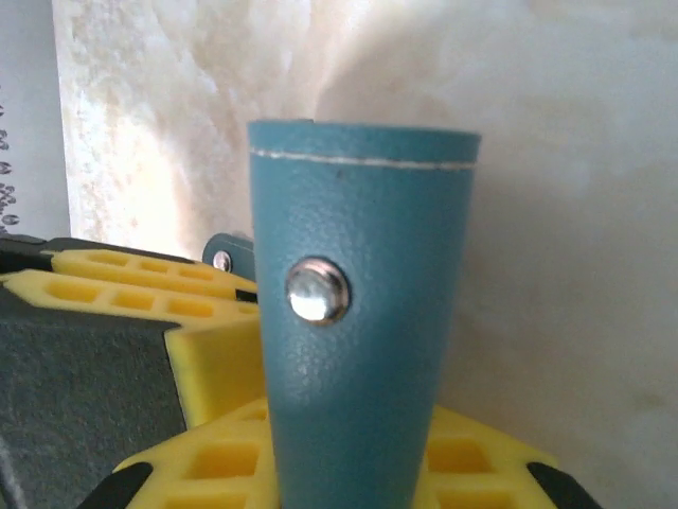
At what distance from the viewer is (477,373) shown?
86mm

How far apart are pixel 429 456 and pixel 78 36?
1.141 ft

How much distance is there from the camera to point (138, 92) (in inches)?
8.40

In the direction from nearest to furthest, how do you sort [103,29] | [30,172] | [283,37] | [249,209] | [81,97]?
[283,37] → [249,209] → [103,29] → [81,97] → [30,172]

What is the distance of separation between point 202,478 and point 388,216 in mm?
46

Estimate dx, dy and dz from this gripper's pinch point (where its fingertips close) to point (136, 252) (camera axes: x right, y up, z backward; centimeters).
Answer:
(-6.2, 3.7, -3.2)

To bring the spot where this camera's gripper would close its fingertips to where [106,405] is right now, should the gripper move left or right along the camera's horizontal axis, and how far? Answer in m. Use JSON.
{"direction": "left", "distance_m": 0.043}

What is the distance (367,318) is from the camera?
0.045 metres

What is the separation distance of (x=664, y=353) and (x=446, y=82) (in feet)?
0.196

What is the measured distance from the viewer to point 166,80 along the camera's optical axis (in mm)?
184

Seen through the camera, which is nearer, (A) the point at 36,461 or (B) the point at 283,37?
(A) the point at 36,461

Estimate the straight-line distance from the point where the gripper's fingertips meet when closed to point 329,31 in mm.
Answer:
93

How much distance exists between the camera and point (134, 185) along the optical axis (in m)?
0.240

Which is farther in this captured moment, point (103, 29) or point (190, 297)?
point (103, 29)

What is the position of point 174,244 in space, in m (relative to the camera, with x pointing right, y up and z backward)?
(-0.082, 0.007, -0.206)

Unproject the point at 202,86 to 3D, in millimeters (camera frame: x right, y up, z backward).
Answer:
(-53, 66, -160)

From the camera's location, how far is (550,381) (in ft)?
0.247

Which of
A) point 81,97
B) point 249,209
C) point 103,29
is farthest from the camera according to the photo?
point 81,97

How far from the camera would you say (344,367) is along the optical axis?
4.7cm

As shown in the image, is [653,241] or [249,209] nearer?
[653,241]

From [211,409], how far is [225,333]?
15mm

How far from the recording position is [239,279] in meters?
0.125

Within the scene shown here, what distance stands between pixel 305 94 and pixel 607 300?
8.8 centimetres

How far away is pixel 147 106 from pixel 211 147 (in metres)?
0.072

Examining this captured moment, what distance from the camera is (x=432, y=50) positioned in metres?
0.083

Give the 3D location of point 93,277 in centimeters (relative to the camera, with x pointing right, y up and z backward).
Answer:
(-6.2, -0.5, -10.5)

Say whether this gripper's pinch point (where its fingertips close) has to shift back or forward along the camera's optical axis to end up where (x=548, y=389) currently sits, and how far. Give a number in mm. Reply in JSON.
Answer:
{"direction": "back", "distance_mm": 18}
